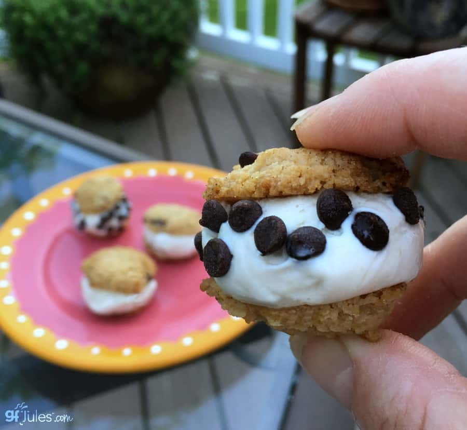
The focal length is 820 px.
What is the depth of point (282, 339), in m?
0.22
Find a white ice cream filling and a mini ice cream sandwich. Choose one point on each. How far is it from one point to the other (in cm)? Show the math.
White ice cream filling: pixel (326, 267), depth ≈ 14.0 cm
Mini ice cream sandwich: pixel (311, 240), depth ≈ 13.9 cm
Gap in the image plane ≈ 0.5 cm
Depth gap = 14.0 - 13.9 = 0.1 cm
Straight-line distance = √(gap in the image plane² + depth gap²) = √(0.5² + 0.1²) = 0.5 cm
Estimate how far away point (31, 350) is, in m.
0.21
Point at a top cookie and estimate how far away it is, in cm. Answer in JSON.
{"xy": [307, 174], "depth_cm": 14.3}
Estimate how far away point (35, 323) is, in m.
0.21
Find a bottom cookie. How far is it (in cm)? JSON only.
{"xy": [316, 315], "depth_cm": 14.6}
